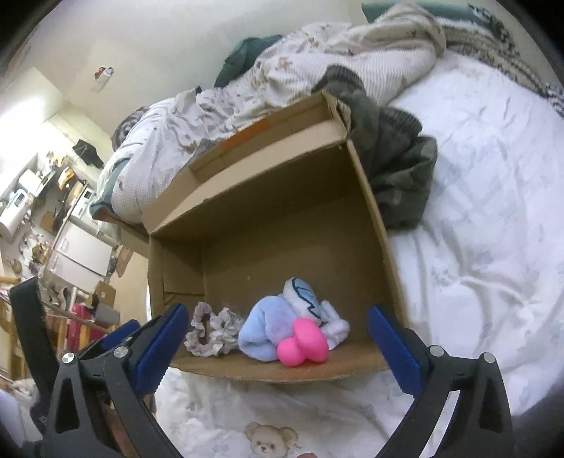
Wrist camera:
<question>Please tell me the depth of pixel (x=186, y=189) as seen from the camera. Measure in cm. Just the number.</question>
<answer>37.1</answer>
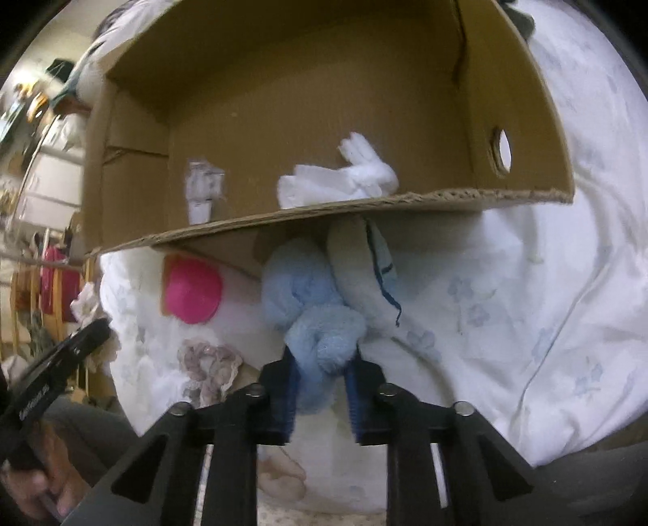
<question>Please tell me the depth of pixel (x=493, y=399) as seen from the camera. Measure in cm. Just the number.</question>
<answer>10.9</answer>
